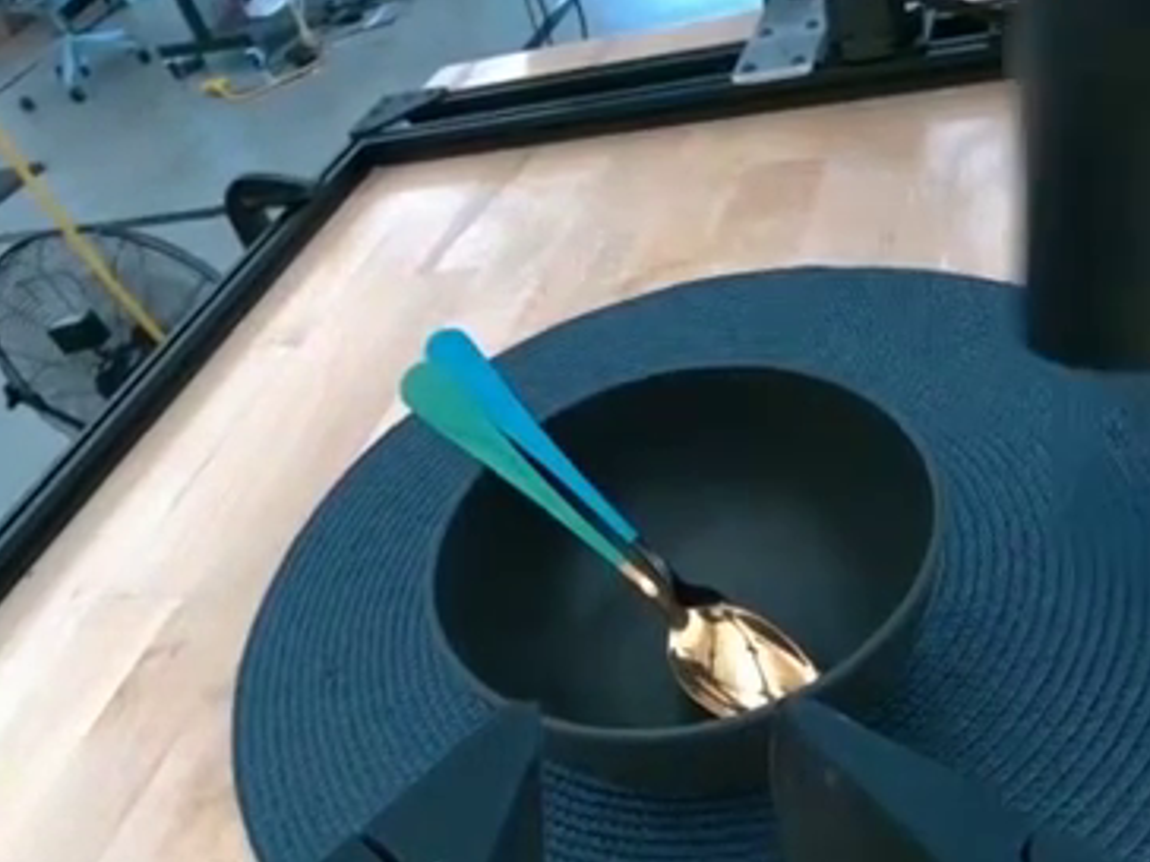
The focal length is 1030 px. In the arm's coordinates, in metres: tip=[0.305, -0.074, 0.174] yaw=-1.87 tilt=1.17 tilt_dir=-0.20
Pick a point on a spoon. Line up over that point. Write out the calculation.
Spoon: at (740, 661)
Going straight down, the gripper lands: below the image
Error right in the image ~ 0.012 m
Error up in the image ~ 0.135 m
Image right, in the arm's axes = (cos(yaw), sin(yaw)) = (cos(-1.87), sin(-1.87)) = (-0.295, -0.956)
Image up, in the arm's axes = (-sin(yaw), cos(yaw)) = (0.956, -0.295)
Move = error right * image right + error up * image up = 0.012 * (-0.295, -0.956) + 0.135 * (0.956, -0.295) = (0.126, -0.051) m
New position = tip + move = (0.305, -0.074) + (0.126, -0.051) = (0.431, -0.125) m
Length of the move = sqrt(0.126**2 + (-0.051)**2) = 0.136 m
Already lined up (within 0.02 m)? 0.136 >= 0.02, so no
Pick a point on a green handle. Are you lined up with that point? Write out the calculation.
Green handle: at (431, 389)
Going straight down, the gripper lands: below the image
Error right in the image ~ -0.072 m
Error up in the image ~ 0.213 m
Image right, in the arm's axes = (cos(yaw), sin(yaw)) = (cos(-1.87), sin(-1.87)) = (-0.295, -0.956)
Image up, in the arm's axes = (-sin(yaw), cos(yaw)) = (0.956, -0.295)
Move = error right * image right + error up * image up = -0.072 * (-0.295, -0.956) + 0.213 * (0.956, -0.295) = (0.225, 0.006) m
New position = tip + move = (0.305, -0.074) + (0.225, 0.006) = (0.530, -0.068) m
Length of the move = sqrt(0.225**2 + 0.006**2) = 0.225 m
Lined up (within 0.02 m)? 0.225 >= 0.02, so no
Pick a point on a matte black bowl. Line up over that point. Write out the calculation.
Matte black bowl: at (759, 468)
Going straight down, the gripper lands: below the image
Error right in the image ~ 0.029 m
Error up in the image ~ 0.201 m
Image right, in the arm's axes = (cos(yaw), sin(yaw)) = (cos(-1.87), sin(-1.87)) = (-0.295, -0.956)
Image up, in the arm's axes = (-sin(yaw), cos(yaw)) = (0.956, -0.295)
Move = error right * image right + error up * image up = 0.029 * (-0.295, -0.956) + 0.201 * (0.956, -0.295) = (0.184, -0.087) m
New position = tip + move = (0.305, -0.074) + (0.184, -0.087) = (0.489, -0.161) m
Length of the move = sqrt(0.184**2 + (-0.087)**2) = 0.204 m
Already lined up (within 0.02 m)? 0.204 >= 0.02, so no
